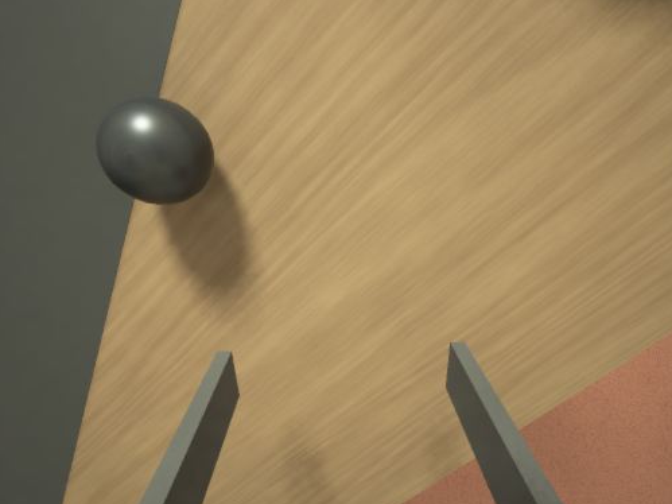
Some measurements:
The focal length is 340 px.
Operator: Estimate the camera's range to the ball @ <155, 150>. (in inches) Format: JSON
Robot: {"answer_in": 3.5}
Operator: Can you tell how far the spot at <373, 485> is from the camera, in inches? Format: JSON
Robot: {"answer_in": 7.0}
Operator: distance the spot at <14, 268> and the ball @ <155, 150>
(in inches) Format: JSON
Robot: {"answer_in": 3.7}
